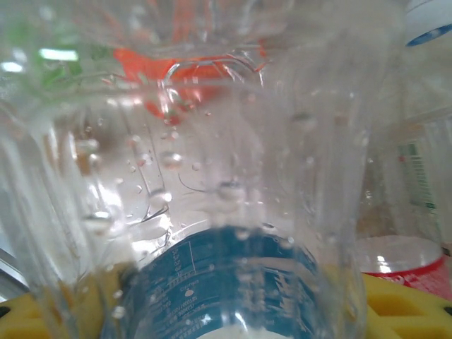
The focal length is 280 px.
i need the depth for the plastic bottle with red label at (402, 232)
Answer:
198 millimeters
